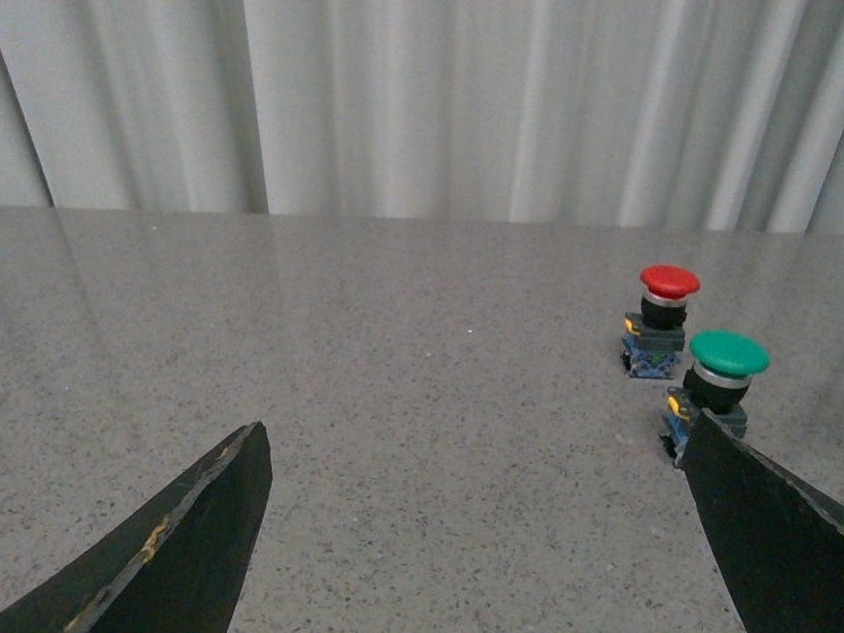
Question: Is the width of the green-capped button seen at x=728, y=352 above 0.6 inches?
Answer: yes

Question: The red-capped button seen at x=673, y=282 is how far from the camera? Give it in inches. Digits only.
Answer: 13.7

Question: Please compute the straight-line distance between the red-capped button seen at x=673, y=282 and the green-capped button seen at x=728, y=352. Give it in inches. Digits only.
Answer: 3.3

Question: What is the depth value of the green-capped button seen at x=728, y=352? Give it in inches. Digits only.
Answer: 10.8

